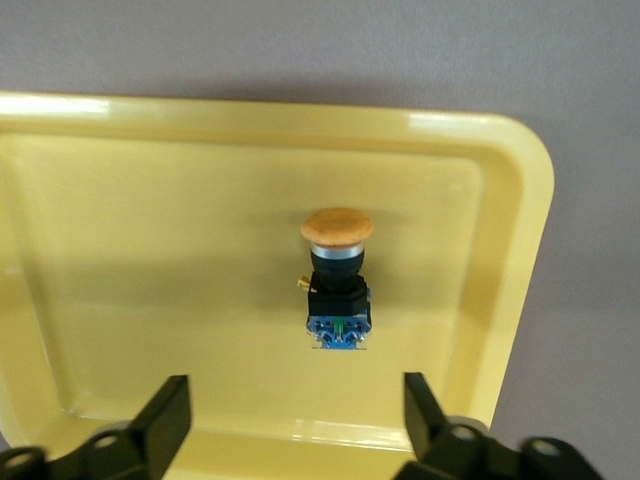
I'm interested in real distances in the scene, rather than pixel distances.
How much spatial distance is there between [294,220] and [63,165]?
0.14m

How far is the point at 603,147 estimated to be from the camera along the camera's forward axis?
7.72 inches

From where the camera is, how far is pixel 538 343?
241mm

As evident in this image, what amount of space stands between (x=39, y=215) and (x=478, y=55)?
270mm

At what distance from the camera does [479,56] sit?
186 mm

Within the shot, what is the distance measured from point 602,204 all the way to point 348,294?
145 mm

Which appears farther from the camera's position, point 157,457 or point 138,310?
point 138,310

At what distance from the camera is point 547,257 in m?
0.22

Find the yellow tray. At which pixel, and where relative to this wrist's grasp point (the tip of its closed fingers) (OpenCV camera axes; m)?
[151, 261], offset (-0.098, -0.047, 0.081)

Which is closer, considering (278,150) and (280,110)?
(280,110)

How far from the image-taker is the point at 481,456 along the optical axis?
0.320 feet

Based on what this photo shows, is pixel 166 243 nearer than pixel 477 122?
No

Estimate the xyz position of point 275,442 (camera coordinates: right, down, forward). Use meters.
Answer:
(-0.035, 0.150, 0.288)

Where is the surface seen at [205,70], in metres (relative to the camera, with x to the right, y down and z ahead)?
(-0.061, -0.089, 0.199)

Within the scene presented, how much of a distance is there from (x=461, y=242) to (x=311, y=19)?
0.14m

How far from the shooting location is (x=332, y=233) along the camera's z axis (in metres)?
0.20

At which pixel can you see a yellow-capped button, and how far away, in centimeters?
(336,275), 20.5 centimeters

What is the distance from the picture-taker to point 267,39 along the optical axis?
0.19 m

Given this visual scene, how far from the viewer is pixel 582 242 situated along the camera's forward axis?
0.706ft
